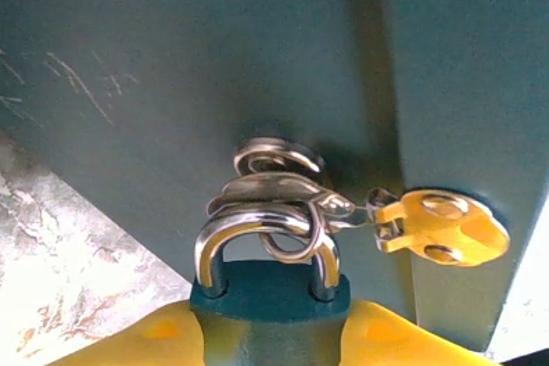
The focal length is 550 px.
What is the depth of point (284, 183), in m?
0.080
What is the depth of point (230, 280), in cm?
9.6
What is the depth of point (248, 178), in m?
0.083
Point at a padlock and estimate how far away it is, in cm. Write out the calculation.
Position in the image: (271, 315)
Opposite edges: (190, 300), (350, 300)
Size in the image = 350 − 190 = 160 px
Real size ≈ 2.7 cm
Distance from the camera = focal length × real size ÷ size in the image = 550 × 2.7 ÷ 160 = 9.3 cm
